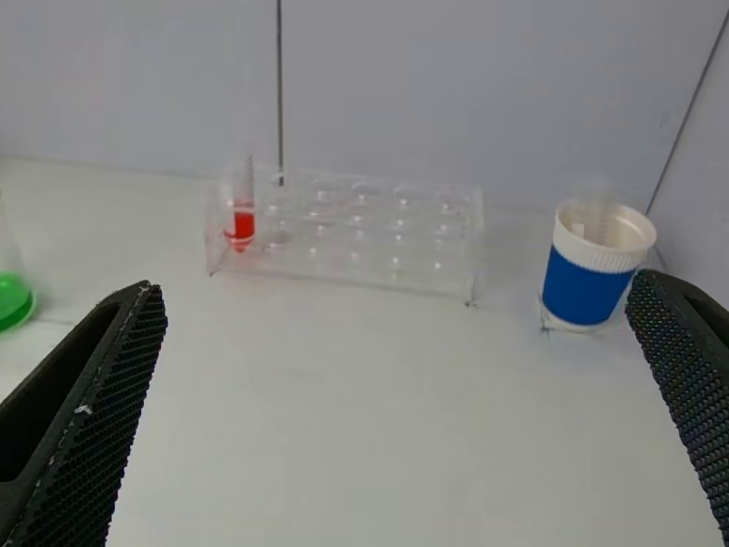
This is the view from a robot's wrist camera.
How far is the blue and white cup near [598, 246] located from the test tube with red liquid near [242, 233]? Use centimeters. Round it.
29
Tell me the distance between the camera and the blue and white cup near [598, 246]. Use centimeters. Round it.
45
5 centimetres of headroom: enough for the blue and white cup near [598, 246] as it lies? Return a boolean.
false
